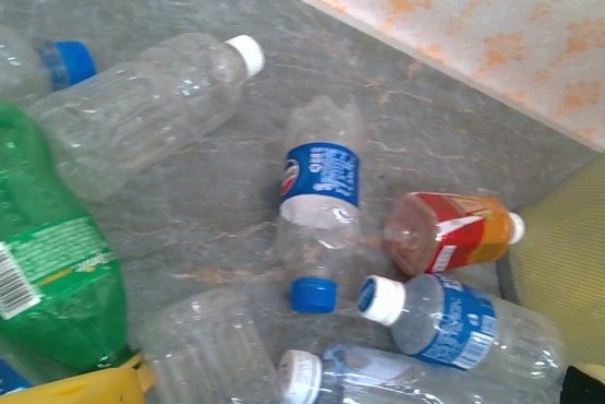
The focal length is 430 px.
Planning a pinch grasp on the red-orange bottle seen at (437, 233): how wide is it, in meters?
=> About 0.058 meters.
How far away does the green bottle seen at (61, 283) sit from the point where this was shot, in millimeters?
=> About 195 millimeters.
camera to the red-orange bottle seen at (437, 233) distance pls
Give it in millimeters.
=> About 310 millimeters.
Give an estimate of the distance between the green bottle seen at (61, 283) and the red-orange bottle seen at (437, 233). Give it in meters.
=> About 0.230 meters.
